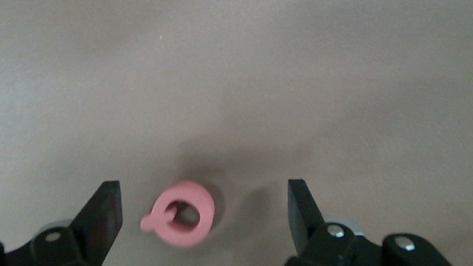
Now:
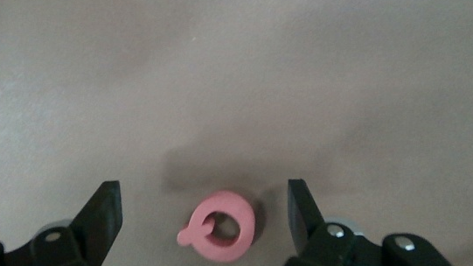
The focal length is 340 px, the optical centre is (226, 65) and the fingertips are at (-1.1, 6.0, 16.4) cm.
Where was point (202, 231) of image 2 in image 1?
[165, 218]
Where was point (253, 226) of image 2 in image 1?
[212, 213]
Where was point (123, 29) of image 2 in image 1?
[92, 24]
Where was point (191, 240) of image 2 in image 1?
[153, 226]
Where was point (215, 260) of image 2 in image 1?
[176, 245]
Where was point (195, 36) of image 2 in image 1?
[162, 34]
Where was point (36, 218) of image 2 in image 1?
[5, 205]
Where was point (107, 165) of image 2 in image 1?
[76, 155]
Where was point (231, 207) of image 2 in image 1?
[192, 196]
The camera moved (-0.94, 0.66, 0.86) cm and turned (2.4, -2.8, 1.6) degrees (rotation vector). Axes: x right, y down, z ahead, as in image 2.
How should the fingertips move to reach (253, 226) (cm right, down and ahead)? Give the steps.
In image 1: (212, 213)
Lens distortion: small
With the camera's turn undone = (212, 213) rotated by (-2.4, 2.8, -1.6) degrees = (233, 230)
Shift in x = 233 - 253 = -20 px
Pixels from centre = 233 - 226 = 7 px
Depth = (focal length × move right - pixels from centre × move ahead) / shift = (340 × (-0.94) - 7 × 0.86) / (-20) = (-319.6 - 6.02) / (-20) = -325.62 / (-20) = 16.3 cm
Right of the camera = (x - centre x) × depth / focal length = (253 - 226) × 16.3 / 340 = 1.3 cm
Down from the camera = (y - centre y) × depth / focal length = (226 - 65) × 16.3 / 340 = 7.7 cm
From the fingertips = (right, down, depth) - fingertips = (1.3, 7.7, 16.3) - (-1.1, 6.0, 16.4) = (2.4, 1.7, -0.1) cm
Would closing now pinch that exact spot? no
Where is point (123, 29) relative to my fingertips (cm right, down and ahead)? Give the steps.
In image 1: (92, 24)
Lens distortion: small
With the camera's turn undone = (92, 24) rotated by (-2.4, 2.8, -1.6) degrees = (110, 42)
Shift in x = 110 - 123 = -13 px
Pixels from centre = 110 - 226 = -116 px
Depth = (focal length × move right - pixels from centre × move ahead) / shift = (340 × (-0.94) - (-116) × 0.86) / (-13) = (-319.6 - (-99.76)) / (-13) = -219.84 / (-13) = 16.9 cm
Right of the camera = (x - centre x) × depth / focal length = (123 - 226) × 16.9 / 340 = -5.1 cm
Down from the camera = (y - centre y) × depth / focal length = (29 - 65) × 16.9 / 340 = -1.8 cm
From the fingertips = (right, down, depth) - fingertips = (-5.1, -1.8, 16.9) - (-1.1, 6.0, 16.4) = (-4.0, -7.8, 0.5) cm
Would closing now pinch that exact spot? no
